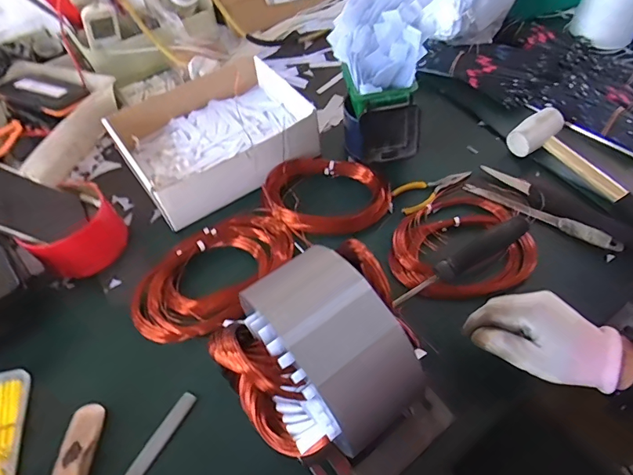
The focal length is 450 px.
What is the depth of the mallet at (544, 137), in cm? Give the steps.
Edges: (537, 110), (616, 202)
True size across the view ≈ 17.1 cm
Size in the image = sqrt((616 - 537)^2 + (202 - 110)^2) = 121 px
Depth = focal length * true size / size in the image = 450 * 17.1 / 121 = 63.6 cm
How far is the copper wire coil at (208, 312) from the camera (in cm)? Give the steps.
Edges: (147, 339), (275, 215)
True size across the view ≈ 21.3 cm
Size in the image = sqrt((275 - 147)^2 + (339 - 215)^2) = 178 px
Depth = focal length * true size / size in the image = 450 * 21.3 / 178 = 53.8 cm
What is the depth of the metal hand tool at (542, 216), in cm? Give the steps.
Edges: (464, 185), (623, 249)
True size across the view ≈ 22.7 cm
Size in the image = sqrt((623 - 464)^2 + (249 - 185)^2) = 171 px
Depth = focal length * true size / size in the image = 450 * 22.7 / 171 = 59.7 cm
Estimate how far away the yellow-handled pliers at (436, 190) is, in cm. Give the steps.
Edges: (401, 209), (469, 175)
True size across the view ≈ 10.5 cm
Size in the image = sqrt((469 - 401)^2 + (209 - 175)^2) = 76 px
Depth = focal length * true size / size in the image = 450 * 10.5 / 76 = 62.2 cm
